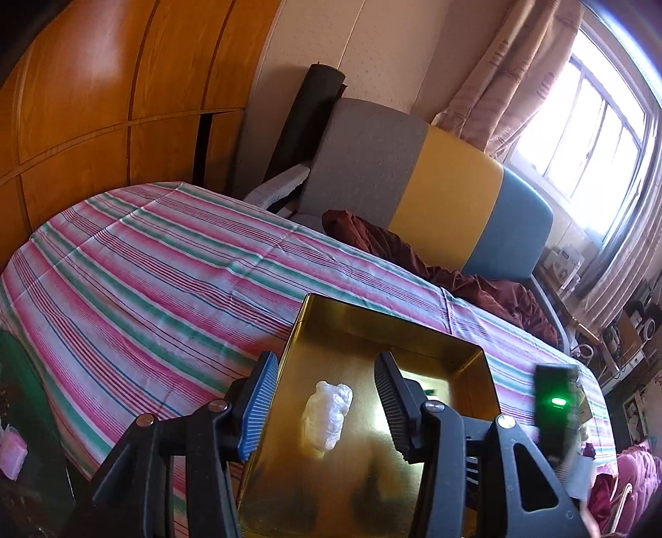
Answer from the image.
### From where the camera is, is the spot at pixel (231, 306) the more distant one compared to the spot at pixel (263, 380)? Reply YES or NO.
YES

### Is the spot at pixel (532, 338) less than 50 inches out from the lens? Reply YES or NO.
YES

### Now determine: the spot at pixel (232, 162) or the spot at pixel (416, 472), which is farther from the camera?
The spot at pixel (232, 162) is further.

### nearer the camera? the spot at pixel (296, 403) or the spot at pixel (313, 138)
The spot at pixel (296, 403) sits closer.

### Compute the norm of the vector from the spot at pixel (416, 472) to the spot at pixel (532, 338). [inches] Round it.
I get 22 inches.

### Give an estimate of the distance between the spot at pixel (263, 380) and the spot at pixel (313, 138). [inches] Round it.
I'd say 41 inches.

